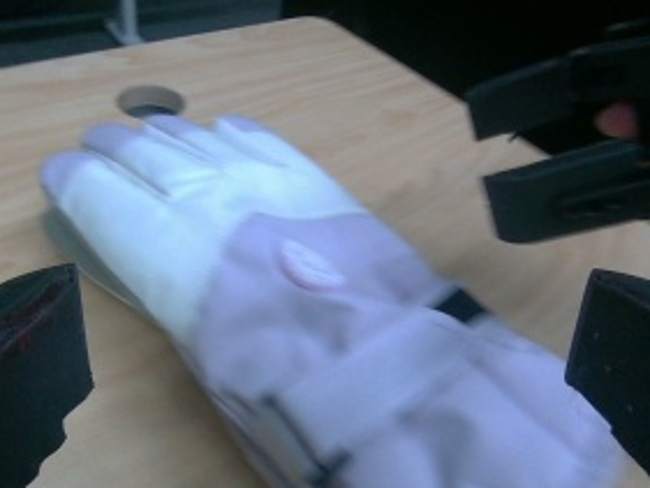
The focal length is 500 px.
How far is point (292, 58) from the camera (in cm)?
46.1
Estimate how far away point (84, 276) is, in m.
0.26
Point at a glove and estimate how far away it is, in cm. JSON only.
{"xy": [422, 435], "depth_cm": 15.1}
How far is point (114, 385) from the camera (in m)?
0.22
